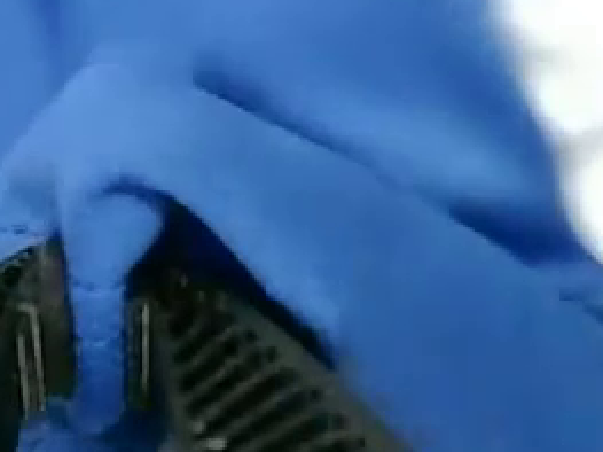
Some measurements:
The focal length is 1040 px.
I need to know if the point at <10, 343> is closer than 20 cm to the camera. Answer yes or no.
yes
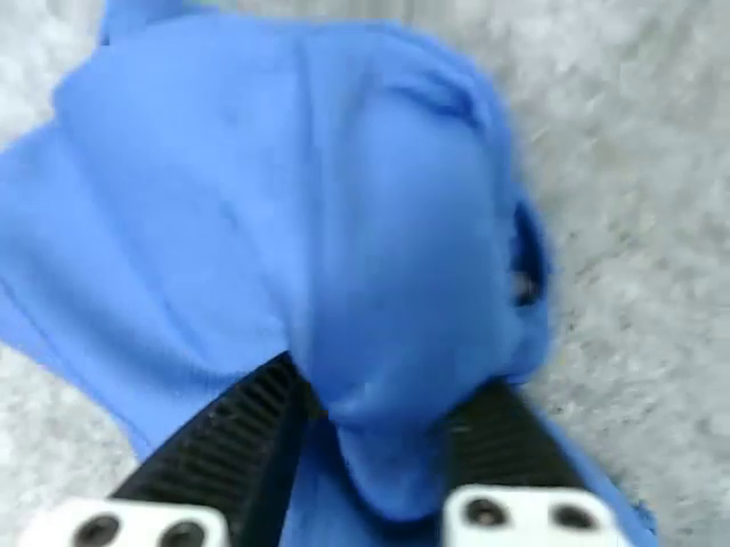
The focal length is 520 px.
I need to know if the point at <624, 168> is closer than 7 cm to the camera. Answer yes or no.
no
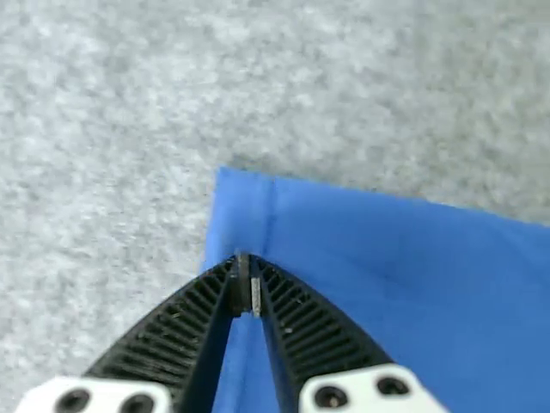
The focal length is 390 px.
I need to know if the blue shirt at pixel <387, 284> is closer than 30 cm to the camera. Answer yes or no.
yes
